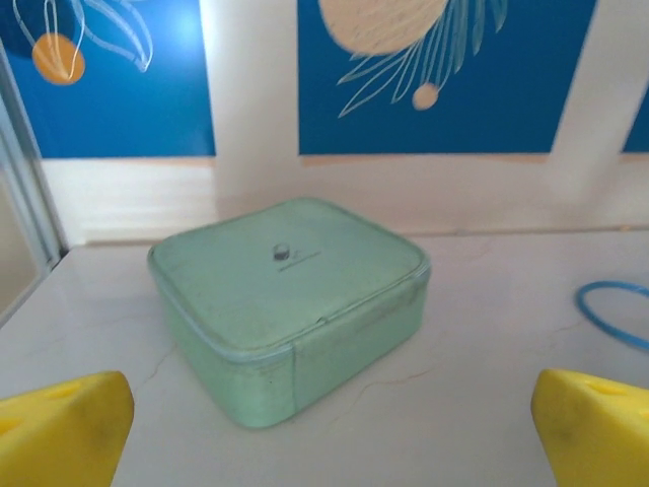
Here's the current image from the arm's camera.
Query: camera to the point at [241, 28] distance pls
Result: about 0.520 metres
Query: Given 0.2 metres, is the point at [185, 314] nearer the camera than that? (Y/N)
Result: N
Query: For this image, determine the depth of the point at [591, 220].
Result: about 0.722 metres
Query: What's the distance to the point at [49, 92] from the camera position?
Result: about 0.532 metres
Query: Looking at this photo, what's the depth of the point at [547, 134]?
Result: about 0.636 metres
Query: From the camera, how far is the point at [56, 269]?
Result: about 0.559 metres
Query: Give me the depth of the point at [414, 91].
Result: about 0.583 metres
